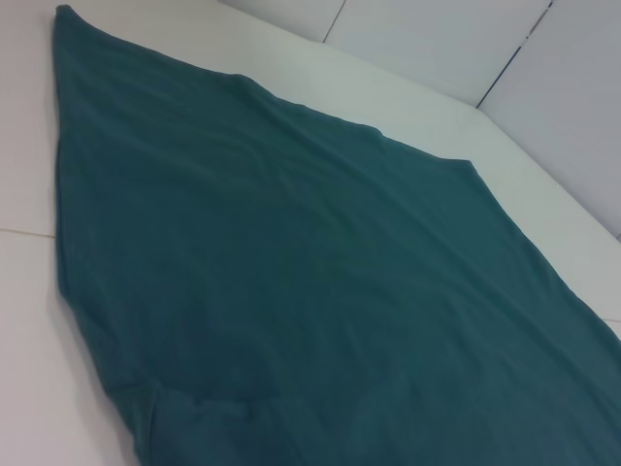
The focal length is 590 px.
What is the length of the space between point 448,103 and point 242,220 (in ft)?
2.487

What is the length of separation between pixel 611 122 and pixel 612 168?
0.074m

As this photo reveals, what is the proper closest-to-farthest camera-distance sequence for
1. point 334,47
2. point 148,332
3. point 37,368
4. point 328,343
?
point 37,368, point 148,332, point 328,343, point 334,47

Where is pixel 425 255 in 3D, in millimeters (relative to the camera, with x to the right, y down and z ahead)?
(107, 17, 523)

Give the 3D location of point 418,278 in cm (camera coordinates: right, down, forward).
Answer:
(9.4, 3.4, 48.4)

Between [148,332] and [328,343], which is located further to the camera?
[328,343]

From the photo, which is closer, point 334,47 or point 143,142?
point 143,142

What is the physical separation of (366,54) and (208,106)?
53.2 centimetres

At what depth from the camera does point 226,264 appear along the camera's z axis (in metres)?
0.371

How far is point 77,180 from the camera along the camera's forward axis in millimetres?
362

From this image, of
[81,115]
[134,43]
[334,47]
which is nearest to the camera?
[81,115]

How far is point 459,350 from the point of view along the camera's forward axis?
428 mm

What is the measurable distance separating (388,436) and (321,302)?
0.101 m

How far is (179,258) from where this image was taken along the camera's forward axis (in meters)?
0.352

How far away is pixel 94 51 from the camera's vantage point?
1.670 feet

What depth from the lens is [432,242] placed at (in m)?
0.556

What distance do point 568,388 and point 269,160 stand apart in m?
0.304

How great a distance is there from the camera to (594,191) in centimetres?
96.2

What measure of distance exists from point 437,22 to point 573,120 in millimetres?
284

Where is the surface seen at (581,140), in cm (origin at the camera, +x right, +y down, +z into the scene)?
(46.0, -16.0, 99.0)

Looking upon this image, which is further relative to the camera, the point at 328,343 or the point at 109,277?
the point at 328,343

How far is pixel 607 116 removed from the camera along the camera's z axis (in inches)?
37.67

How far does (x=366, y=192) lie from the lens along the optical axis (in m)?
0.569
